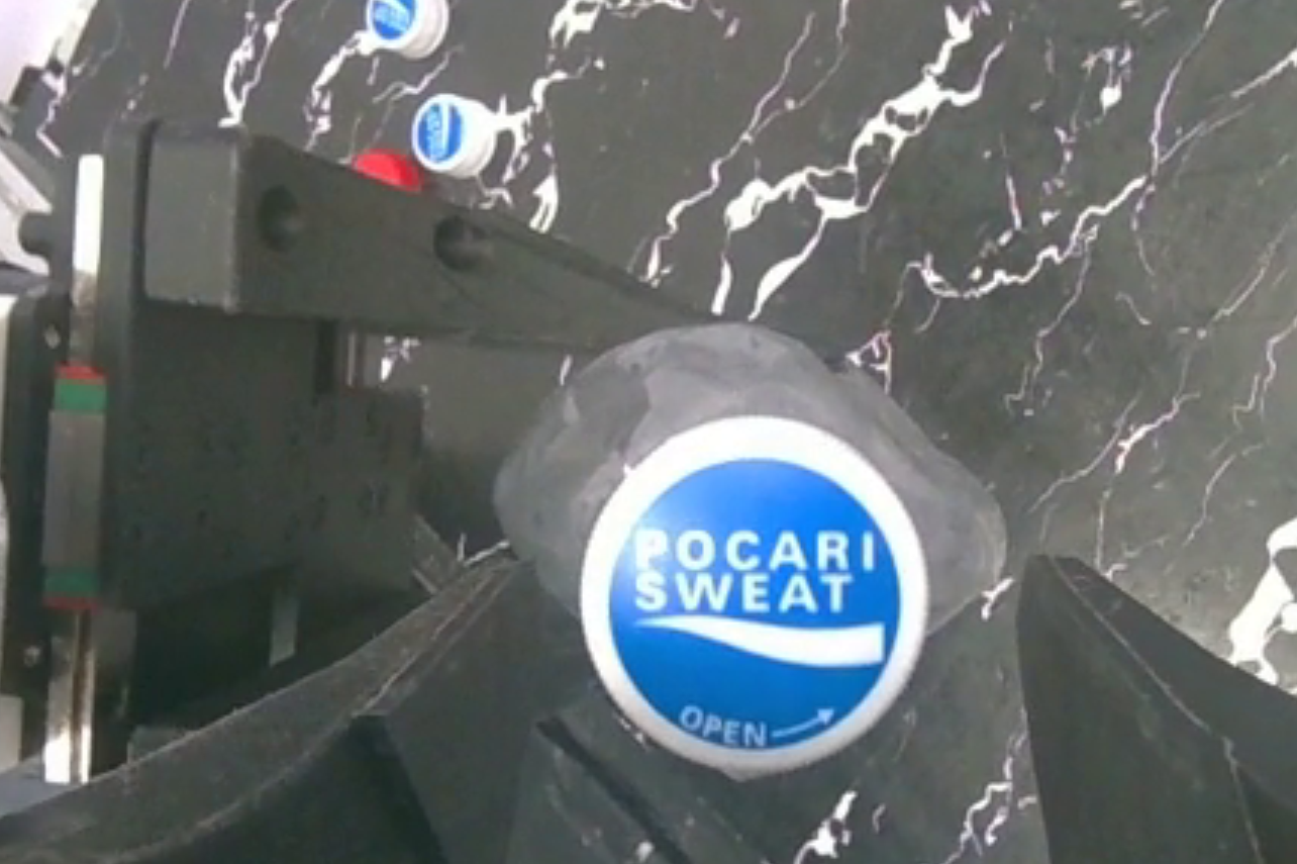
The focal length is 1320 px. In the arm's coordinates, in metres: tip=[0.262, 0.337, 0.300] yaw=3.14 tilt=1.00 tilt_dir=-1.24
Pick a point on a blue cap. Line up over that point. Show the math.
Blue cap: pixel (753, 571)
Going straight down, the gripper lands at: (779, 578)
Offset right in the image ≈ 0.015 m
Offset up in the image ≈ 0.004 m
Image right, in the arm's axes = (cos(yaw), sin(yaw)) = (cos(3.14), sin(3.14)) = (-1.000, 0.002)
Image up, in the arm's axes = (-sin(yaw), cos(yaw)) = (-0.002, -1.000)
Move = offset right · image right + offset up · image up = 0.015 · (-1.000, 0.002) + 0.004 · (-0.002, -1.000) = (-0.015, -0.004) m
Goal = tip + move = (0.262, 0.337) + (-0.015, -0.004) = (0.247, 0.333) m
Length of the move = √((-0.015)² + (-0.004)²) = 0.016 m
Already lined up (within 0.02 m)? 0.016 < 0.02, so yes
